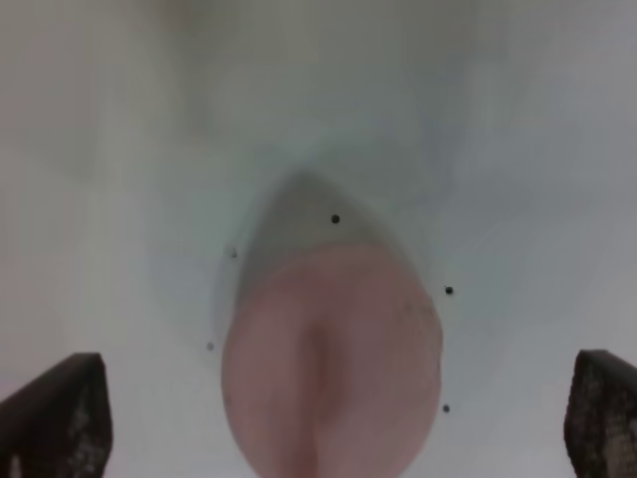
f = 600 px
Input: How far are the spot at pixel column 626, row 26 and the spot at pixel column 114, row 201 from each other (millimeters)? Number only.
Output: 157
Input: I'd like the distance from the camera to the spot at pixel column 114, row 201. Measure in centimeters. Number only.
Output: 18.5
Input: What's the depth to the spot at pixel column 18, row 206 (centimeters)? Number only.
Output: 18.7
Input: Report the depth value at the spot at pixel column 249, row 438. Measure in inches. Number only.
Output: 6.8
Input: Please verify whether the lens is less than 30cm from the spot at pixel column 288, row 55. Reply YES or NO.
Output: YES
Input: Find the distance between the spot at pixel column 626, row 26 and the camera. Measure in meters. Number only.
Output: 0.168
